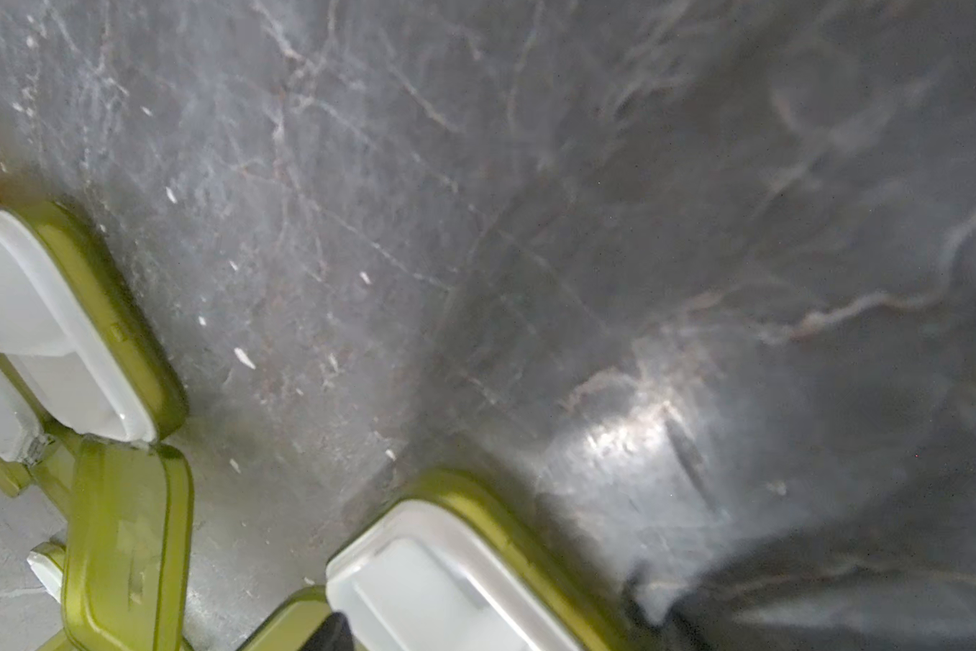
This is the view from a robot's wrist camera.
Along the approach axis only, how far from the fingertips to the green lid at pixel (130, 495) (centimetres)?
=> 6.1 centimetres
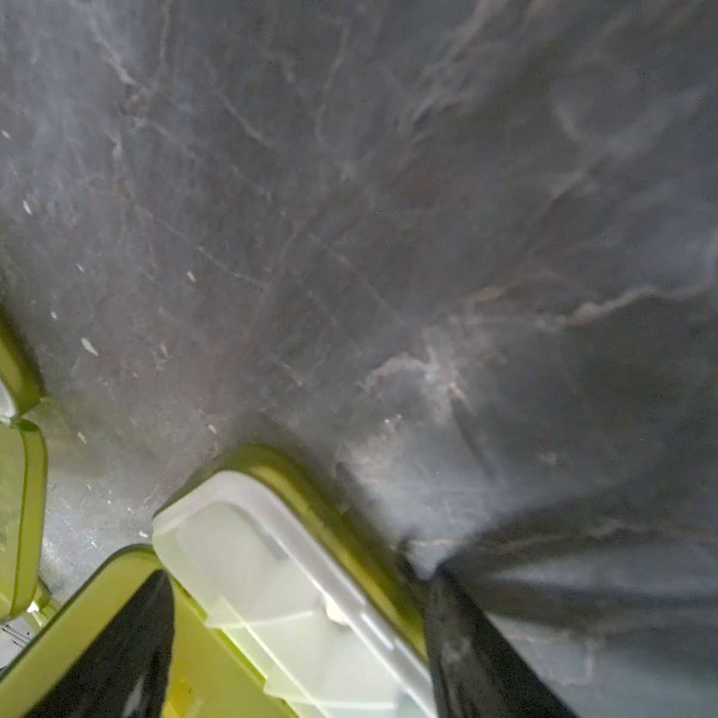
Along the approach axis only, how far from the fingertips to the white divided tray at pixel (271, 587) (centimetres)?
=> 0.8 centimetres
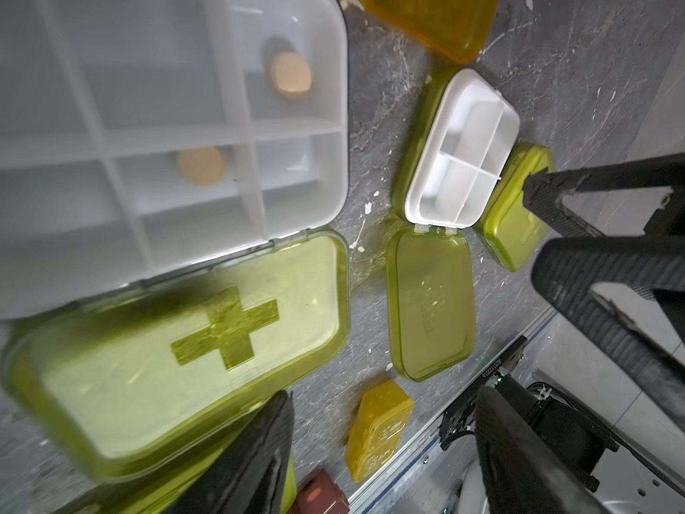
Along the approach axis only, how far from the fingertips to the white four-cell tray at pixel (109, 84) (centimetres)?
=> 1.3 centimetres
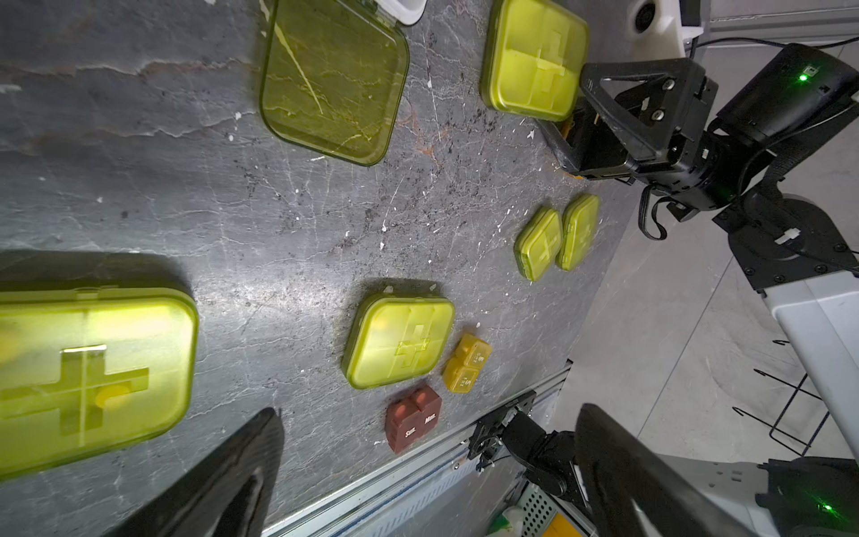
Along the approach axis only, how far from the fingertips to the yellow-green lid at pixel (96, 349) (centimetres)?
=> 2.5 centimetres
